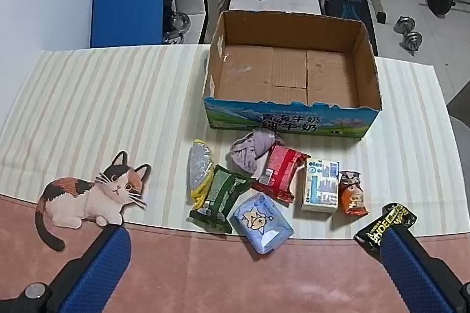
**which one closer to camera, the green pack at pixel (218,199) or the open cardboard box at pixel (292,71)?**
Closer: the green pack

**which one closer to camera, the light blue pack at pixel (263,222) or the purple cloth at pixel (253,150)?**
Closer: the light blue pack

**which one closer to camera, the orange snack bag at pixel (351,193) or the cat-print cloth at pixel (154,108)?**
Closer: the orange snack bag

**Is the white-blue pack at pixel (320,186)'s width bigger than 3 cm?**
yes

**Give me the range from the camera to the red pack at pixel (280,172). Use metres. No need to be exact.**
That's 0.54 m.

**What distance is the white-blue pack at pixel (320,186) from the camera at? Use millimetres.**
That's 526 mm.

